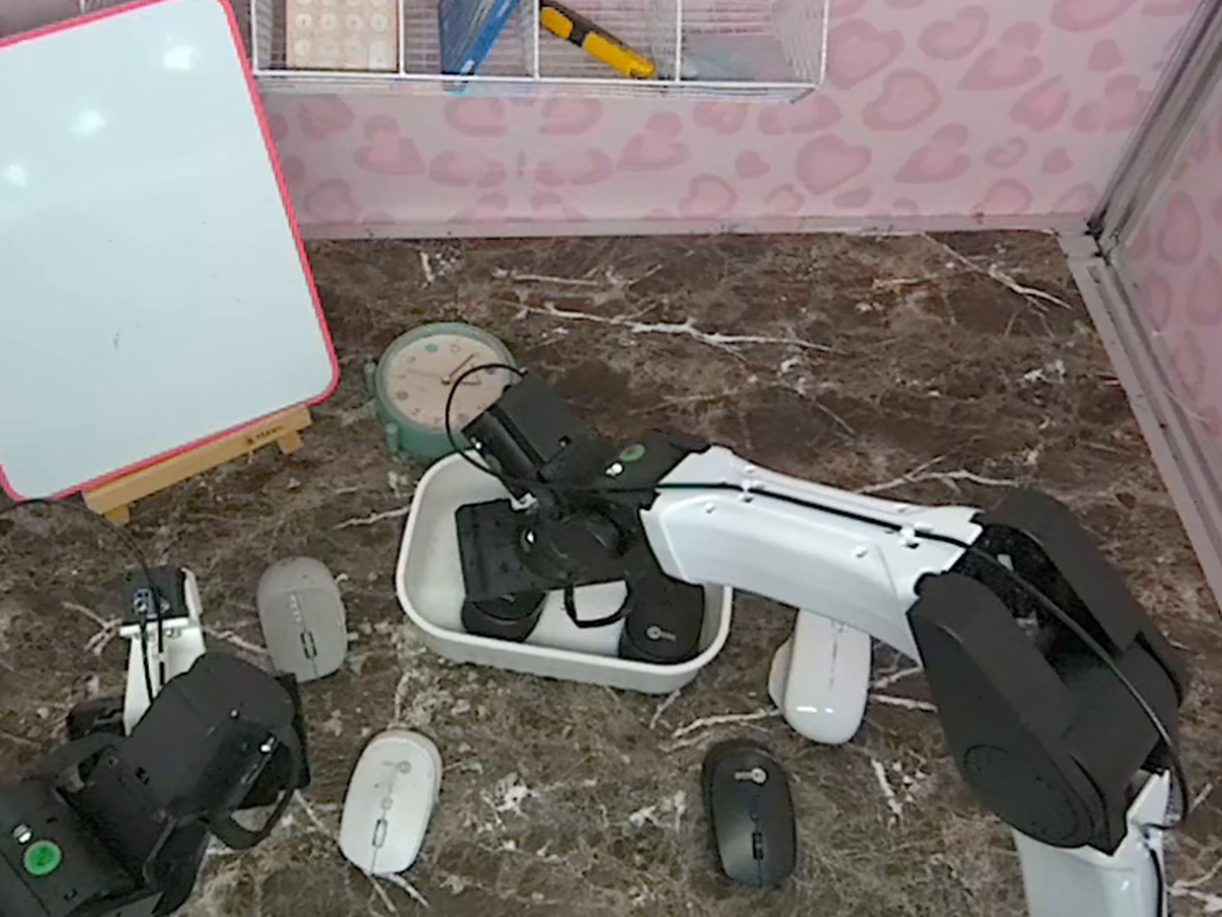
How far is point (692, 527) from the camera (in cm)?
65.0
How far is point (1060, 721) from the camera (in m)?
0.511
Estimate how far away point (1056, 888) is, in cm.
58.4
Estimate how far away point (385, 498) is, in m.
1.038
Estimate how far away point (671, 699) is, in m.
0.919
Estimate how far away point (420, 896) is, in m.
0.836
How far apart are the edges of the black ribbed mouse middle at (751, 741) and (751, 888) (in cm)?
9.8
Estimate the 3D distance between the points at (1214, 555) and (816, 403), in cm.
33.8
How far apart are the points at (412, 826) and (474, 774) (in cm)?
6.1
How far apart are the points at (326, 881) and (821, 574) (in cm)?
45.0
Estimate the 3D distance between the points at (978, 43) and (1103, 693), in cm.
74.4
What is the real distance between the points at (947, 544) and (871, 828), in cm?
40.6
